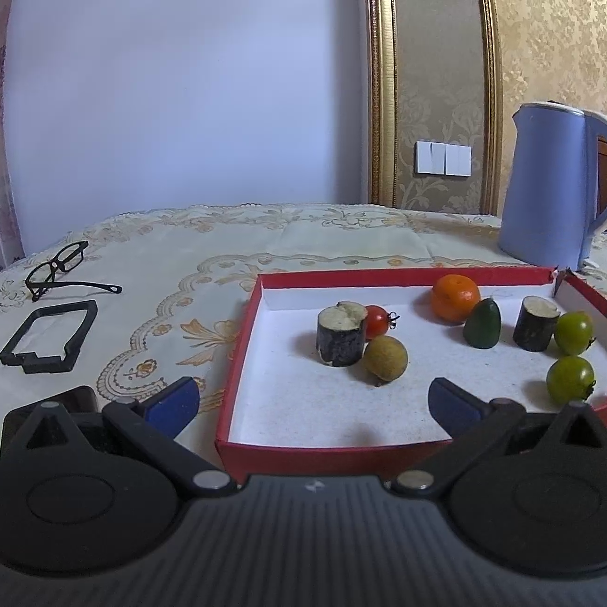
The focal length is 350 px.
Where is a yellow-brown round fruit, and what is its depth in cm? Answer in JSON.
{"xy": [384, 357], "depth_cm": 20.9}
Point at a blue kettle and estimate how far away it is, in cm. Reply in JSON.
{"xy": [551, 222], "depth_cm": 38.3}
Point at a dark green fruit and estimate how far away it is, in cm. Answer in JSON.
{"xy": [481, 331], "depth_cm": 24.2}
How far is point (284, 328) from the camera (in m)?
0.282
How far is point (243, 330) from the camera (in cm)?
22.2
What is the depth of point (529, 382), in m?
0.210
